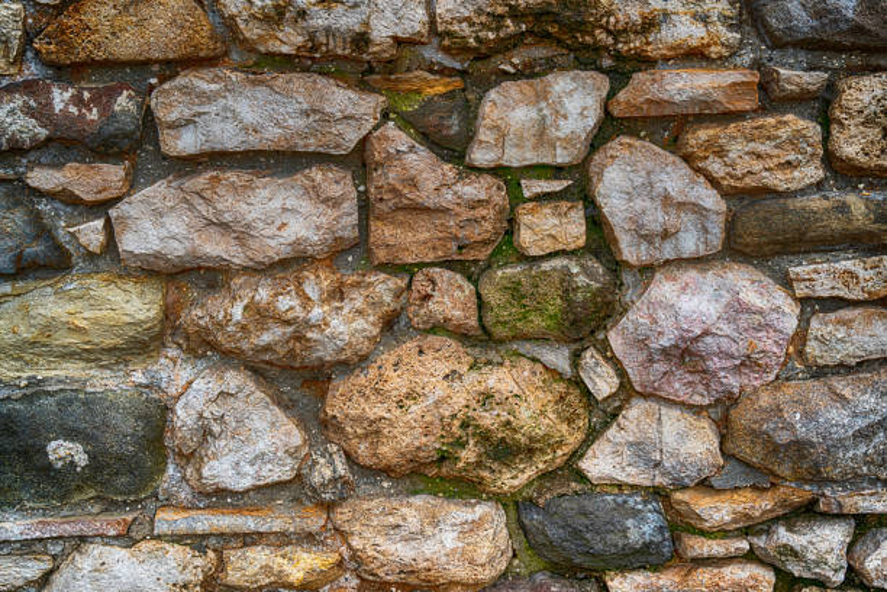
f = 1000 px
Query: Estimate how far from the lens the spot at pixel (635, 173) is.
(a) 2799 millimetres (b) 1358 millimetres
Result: b
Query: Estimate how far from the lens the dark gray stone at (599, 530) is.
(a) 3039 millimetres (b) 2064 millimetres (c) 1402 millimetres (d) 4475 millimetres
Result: c
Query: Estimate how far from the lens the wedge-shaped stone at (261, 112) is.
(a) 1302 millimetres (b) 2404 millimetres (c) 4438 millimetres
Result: a
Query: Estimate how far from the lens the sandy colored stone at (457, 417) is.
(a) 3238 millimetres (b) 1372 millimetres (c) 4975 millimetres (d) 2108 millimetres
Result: b
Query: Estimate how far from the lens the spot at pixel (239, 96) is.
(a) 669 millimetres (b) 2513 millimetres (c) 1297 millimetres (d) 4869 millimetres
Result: c
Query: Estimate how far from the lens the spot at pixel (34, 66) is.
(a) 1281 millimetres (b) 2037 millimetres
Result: a
